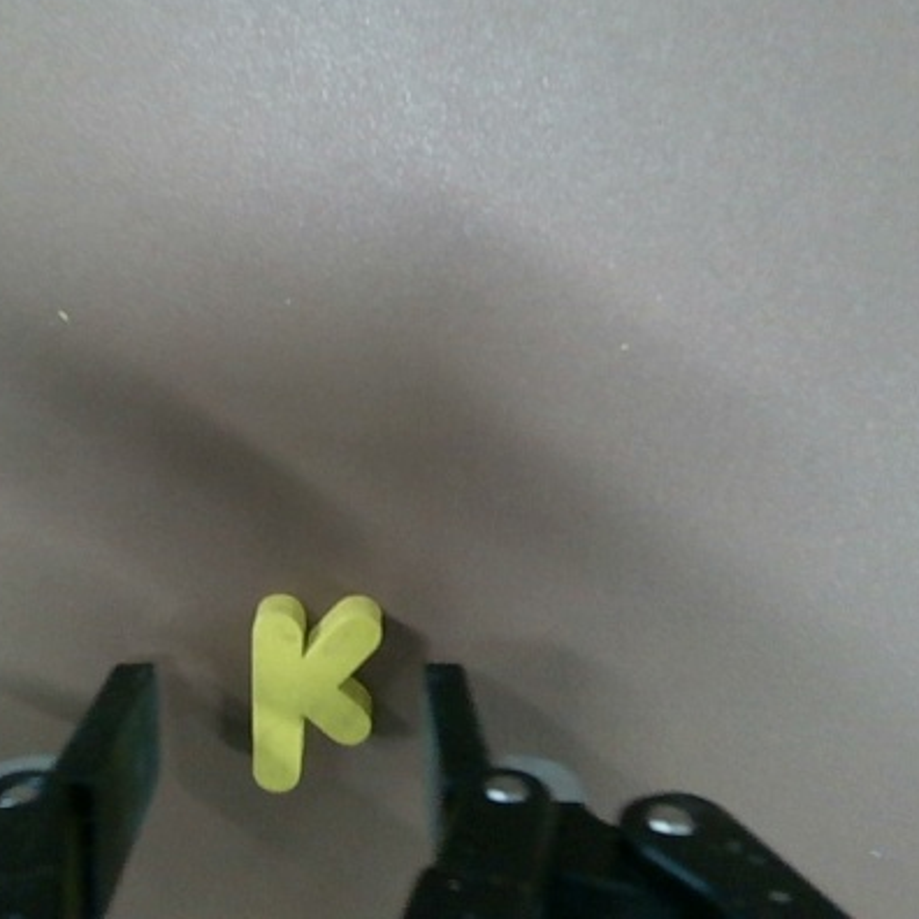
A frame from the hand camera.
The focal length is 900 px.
For the TCP to aim directly at the yellow letter, the required in-plane correction is 0 cm right and 1 cm up.
